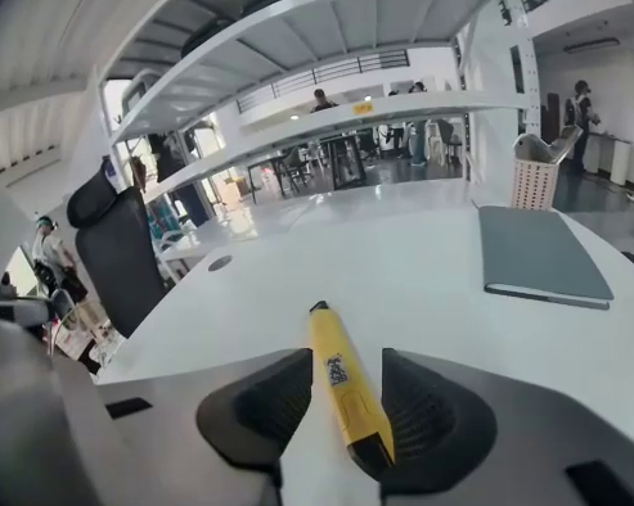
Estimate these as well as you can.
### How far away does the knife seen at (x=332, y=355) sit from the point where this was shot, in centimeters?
14.1

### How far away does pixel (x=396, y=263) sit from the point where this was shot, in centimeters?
24.6

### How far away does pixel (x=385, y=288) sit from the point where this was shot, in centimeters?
21.5

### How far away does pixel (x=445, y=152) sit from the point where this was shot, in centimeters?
282.2

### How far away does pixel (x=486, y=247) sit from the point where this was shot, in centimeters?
19.9

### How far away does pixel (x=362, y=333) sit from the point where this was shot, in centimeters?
17.3

